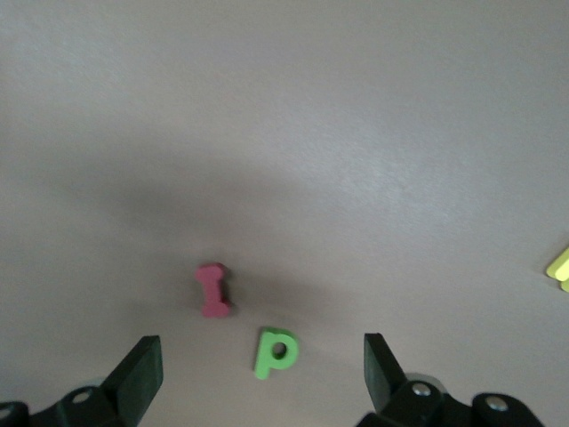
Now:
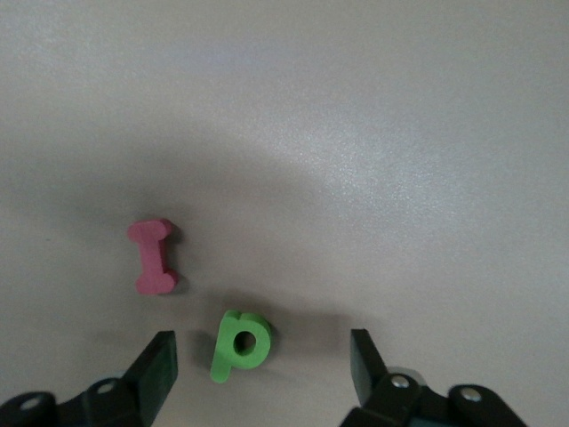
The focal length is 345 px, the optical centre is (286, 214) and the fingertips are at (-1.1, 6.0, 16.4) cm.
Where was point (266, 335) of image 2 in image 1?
[295, 344]
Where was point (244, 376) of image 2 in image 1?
[280, 374]
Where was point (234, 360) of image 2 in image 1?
[272, 363]
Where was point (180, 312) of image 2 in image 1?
[234, 330]
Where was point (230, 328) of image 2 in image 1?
[268, 340]
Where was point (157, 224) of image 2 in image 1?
[215, 268]
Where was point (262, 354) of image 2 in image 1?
[292, 358]
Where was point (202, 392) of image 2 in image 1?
[250, 387]
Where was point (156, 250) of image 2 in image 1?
[214, 286]
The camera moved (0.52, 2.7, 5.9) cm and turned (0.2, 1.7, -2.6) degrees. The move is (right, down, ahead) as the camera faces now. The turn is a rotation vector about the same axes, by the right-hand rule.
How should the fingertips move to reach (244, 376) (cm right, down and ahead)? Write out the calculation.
Match in image 1: (280, 374)
Lens distortion: small, but the point shifts too little to triangulate reliably
Depth by eye ≈ 16.4 cm
Right of the camera = (x − centre x) × depth / focal length = (244 − 286) × 16.4 / 345 = -2.0 cm
Down from the camera = (y − centre y) × depth / focal length = (376 − 214) × 16.4 / 345 = 7.7 cm
From the fingertips = (right, down, depth) − fingertips = (-2.0, 7.7, 16.4) − (-1.1, 6.0, 16.4) = (-0.9, 1.7, 0.0) cm
Between the fingers? maybe
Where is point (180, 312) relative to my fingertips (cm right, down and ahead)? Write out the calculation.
Match in image 1: (234, 330)
Lens distortion: small
Corrected for the turn = (234, 330) rotated by (-0.2, -1.7, 2.6) degrees = (218, 329)
Parallax in x = 218 − 180 = 38 px
Pixels from centre = 218 − 286 = -68 px
Depth = (focal length × move right − pixels from centre × move ahead) / parallax = (345 × 0.52 − (-68) × 5.9) / 38 = (179.4 − (-401.2)) / 38 = 580.6 / 38 = 15.3 cm
Right of the camera = (x − centre x) × depth / focal length = (180 − 286) × 15.3 / 345 = -4.7 cm
Down from the camera = (y − centre y) × depth / focal length = (312 − 214) × 15.3 / 345 = 4.3 cm
From the fingertips = (right, down, depth) − fingertips = (-4.7, 4.3, 15.3) − (-1.1, 6.0, 16.4) = (-3.6, -1.7, -1.1) cm
Between the fingers? maybe
